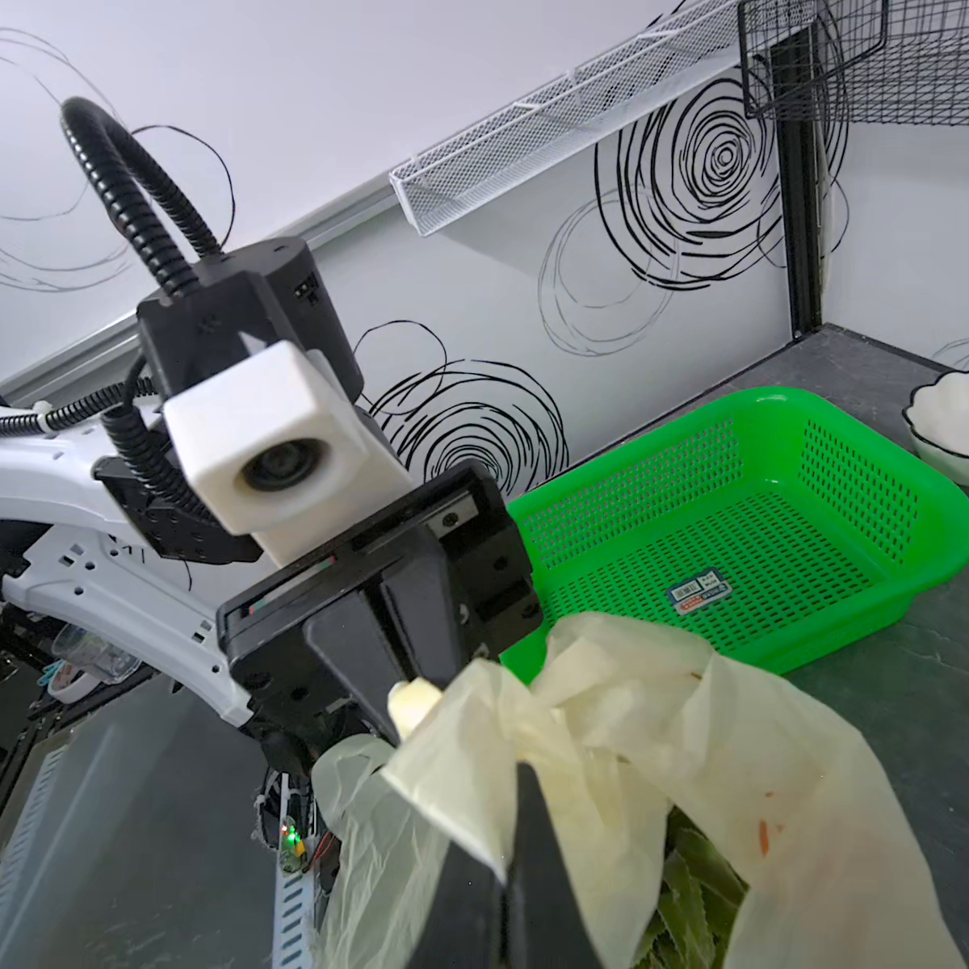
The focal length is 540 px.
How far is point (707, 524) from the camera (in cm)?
58.1
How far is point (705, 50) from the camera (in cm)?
54.7
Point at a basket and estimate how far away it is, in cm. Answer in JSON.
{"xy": [933, 537], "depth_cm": 40.4}
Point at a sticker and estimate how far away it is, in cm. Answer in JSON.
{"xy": [698, 586], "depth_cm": 53.1}
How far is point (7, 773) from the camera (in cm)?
74.6
